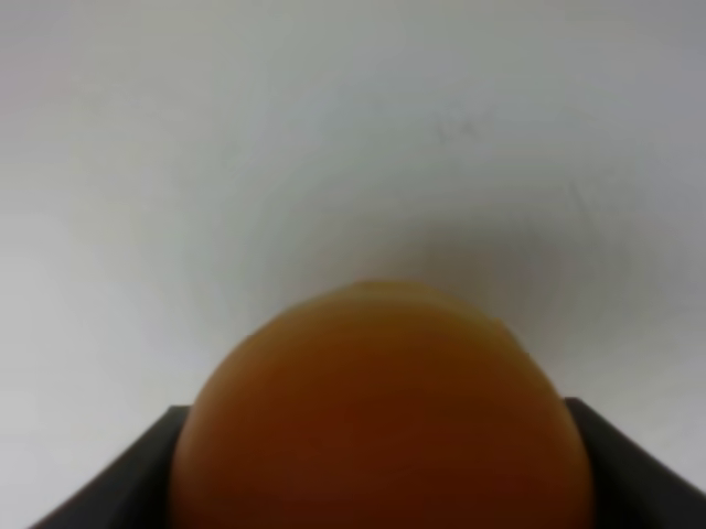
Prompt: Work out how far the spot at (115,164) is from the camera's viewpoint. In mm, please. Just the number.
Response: 151

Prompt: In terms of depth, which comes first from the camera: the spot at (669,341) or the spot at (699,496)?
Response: spot at (699,496)

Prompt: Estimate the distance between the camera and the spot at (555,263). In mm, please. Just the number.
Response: 149

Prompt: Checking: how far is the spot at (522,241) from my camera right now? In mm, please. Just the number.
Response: 149

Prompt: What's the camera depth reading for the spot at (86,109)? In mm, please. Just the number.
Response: 148

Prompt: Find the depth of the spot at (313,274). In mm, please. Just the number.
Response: 154

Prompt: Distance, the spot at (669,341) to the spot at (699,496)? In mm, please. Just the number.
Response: 62

